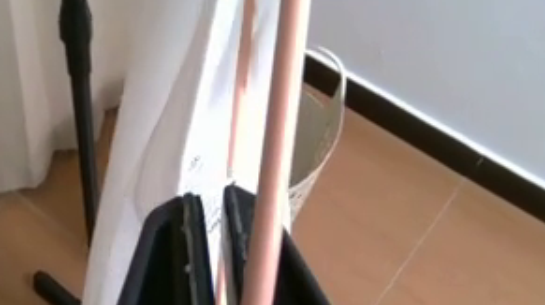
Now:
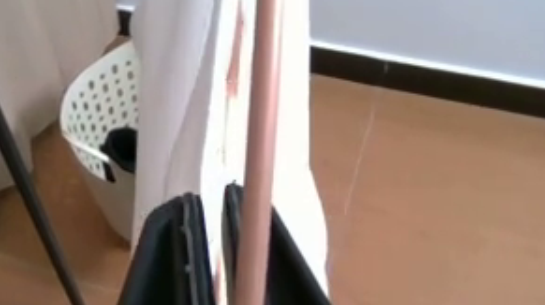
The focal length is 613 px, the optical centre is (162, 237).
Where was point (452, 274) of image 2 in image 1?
out of view
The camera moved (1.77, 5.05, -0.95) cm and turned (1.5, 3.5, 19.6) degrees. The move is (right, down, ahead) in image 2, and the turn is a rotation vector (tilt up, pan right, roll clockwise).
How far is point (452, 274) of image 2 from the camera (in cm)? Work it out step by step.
In image 1: out of view, so can't triangulate
Estimated depth: about 132.1 cm
